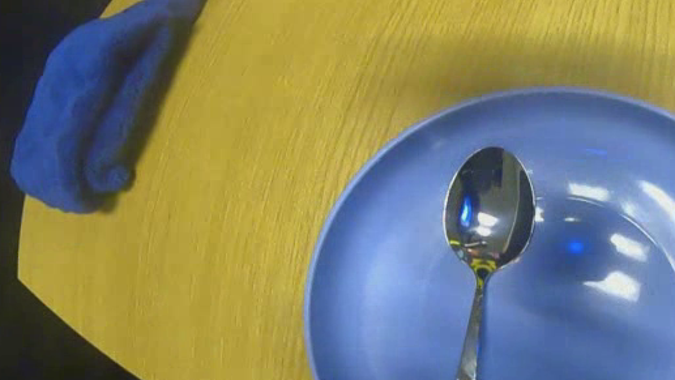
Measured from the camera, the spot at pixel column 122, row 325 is 0.300m away.
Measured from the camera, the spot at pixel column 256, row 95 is 0.258m away.
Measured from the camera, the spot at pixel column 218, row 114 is 0.271m away.
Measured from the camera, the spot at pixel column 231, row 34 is 0.286m away.
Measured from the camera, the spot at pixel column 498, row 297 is 0.163m away.
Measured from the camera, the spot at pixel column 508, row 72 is 0.188m away.
